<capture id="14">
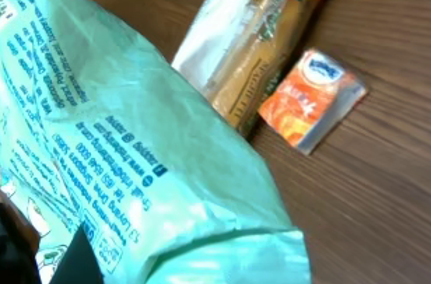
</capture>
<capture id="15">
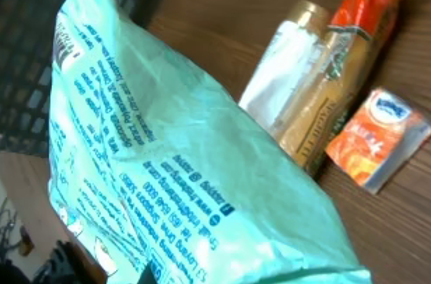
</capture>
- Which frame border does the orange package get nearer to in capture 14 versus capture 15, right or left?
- Left.
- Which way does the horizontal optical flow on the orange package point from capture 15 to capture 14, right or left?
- Left.
